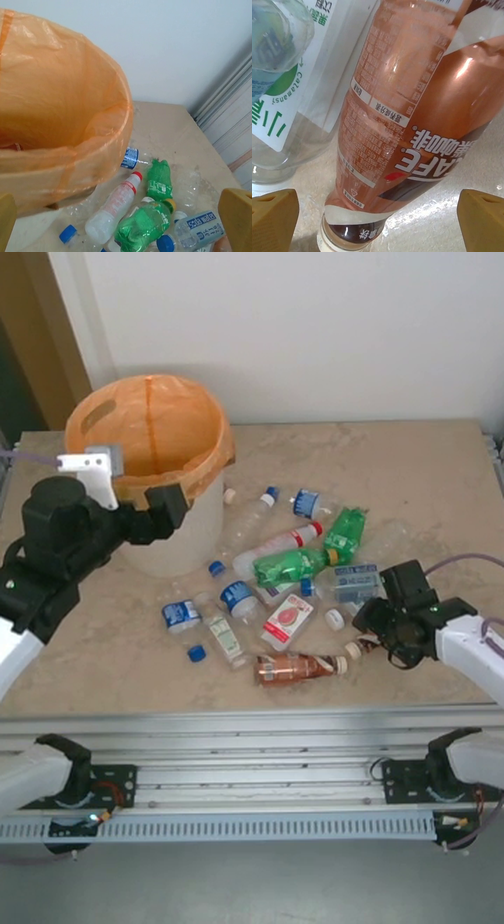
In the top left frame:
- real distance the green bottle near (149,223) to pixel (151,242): 33mm
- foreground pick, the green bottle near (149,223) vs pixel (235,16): the green bottle near (149,223)
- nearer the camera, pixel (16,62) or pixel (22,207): pixel (22,207)
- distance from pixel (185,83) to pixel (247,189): 468mm
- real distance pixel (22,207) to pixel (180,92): 825mm
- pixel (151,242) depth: 373mm
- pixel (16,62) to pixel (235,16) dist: 701mm
